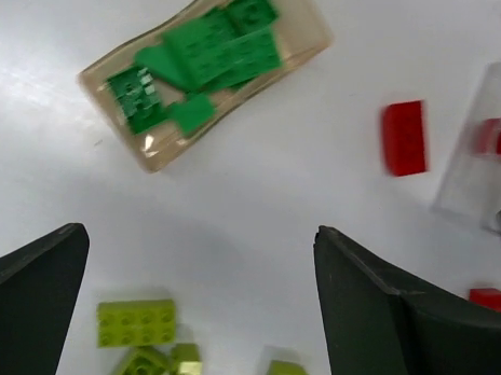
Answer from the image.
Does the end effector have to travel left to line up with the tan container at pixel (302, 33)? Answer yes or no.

No

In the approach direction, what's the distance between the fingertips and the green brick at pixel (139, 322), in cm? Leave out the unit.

5.0

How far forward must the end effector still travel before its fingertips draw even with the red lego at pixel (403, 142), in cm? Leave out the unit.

18.4

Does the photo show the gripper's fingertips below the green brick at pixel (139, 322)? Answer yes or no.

No

